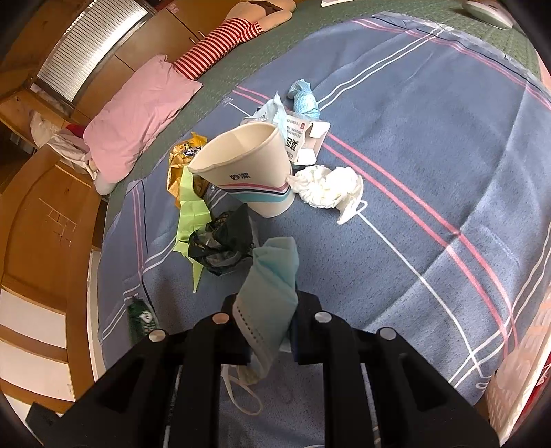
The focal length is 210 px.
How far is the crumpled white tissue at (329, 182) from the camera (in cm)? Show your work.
Real span ~ 4.0 cm
Edge pixels: (313, 207), (340, 166)
Span in pixels = sqrt((340 - 313)**2 + (207 - 166)**2) = 49 px
Depth = focal length * real span / span in pixels = 210 * 4.0 / 49 = 17.1 cm
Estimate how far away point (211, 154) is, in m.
0.163
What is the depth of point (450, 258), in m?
0.110
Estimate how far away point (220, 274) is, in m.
0.209
